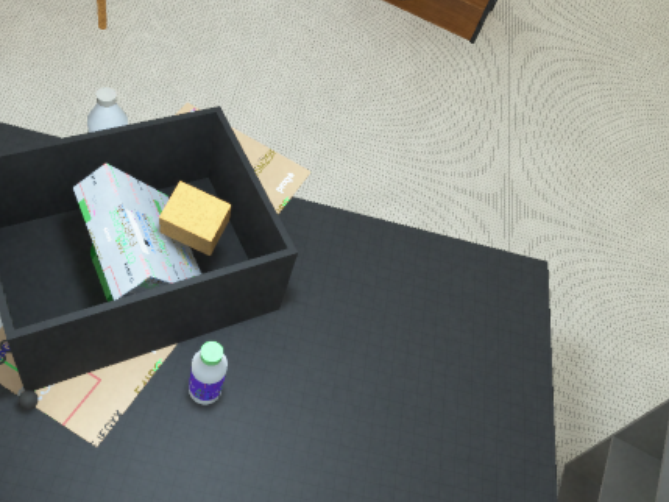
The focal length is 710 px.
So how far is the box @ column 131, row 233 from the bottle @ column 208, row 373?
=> From the box @ column 131, row 233 to the bottle @ column 208, row 373 it is 21.9 centimeters.
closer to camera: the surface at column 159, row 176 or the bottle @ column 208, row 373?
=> Of the surface at column 159, row 176 and the bottle @ column 208, row 373, the camera is closer to the bottle @ column 208, row 373.
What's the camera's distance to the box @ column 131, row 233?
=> From where the picture was taken, the box @ column 131, row 233 is about 96.2 centimeters away.
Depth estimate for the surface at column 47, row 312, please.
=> The distance from the camera to the surface at column 47, row 312 is 105.7 centimeters.
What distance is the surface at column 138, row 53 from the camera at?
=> The depth of the surface at column 138, row 53 is 232.2 centimeters.
